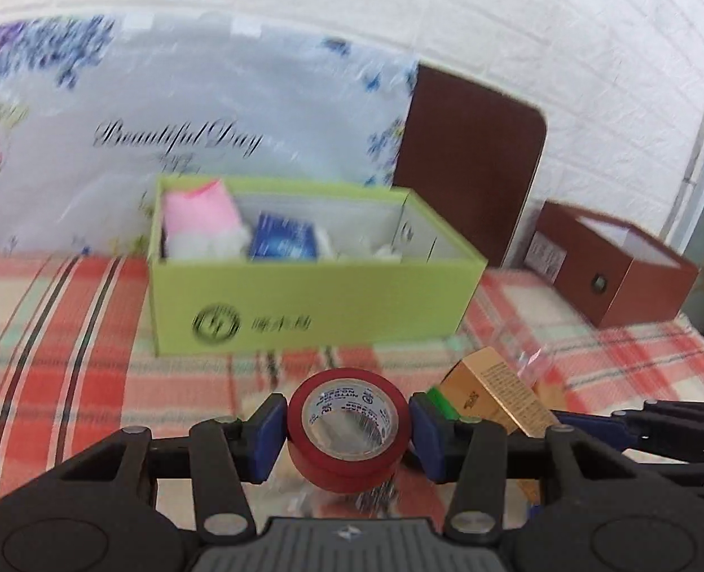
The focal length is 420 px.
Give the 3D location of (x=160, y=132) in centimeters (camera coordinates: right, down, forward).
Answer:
(-18.8, -15.3, 36.4)

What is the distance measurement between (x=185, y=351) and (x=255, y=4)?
33.7 cm

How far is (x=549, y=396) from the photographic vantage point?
0.330m

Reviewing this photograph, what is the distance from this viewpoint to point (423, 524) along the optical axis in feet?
0.197

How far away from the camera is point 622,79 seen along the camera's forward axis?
51.0 centimetres

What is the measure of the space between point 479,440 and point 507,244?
53.5 centimetres

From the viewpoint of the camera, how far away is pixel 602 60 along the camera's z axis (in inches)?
19.00

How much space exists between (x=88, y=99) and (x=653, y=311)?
789 millimetres

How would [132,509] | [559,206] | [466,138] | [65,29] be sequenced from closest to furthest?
[132,509], [65,29], [466,138], [559,206]

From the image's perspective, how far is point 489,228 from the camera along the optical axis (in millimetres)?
552

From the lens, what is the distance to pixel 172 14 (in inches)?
12.39

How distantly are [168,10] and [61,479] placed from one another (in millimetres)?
420

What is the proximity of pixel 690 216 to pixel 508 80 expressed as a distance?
2.005 feet

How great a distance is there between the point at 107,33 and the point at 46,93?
0.276 feet

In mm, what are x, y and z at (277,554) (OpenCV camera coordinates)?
(-11, 40, 53)

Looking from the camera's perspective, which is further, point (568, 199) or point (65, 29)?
point (568, 199)

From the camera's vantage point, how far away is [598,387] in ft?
1.285

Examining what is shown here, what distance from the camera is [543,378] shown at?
388mm

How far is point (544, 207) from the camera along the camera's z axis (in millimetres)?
572

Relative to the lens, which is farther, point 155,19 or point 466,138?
point 466,138

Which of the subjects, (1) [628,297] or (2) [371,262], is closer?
(2) [371,262]

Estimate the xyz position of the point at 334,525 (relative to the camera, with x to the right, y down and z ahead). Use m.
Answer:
(-0.003, 0.039, 0.060)

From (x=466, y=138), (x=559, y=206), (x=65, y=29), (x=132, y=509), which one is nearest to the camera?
(x=132, y=509)
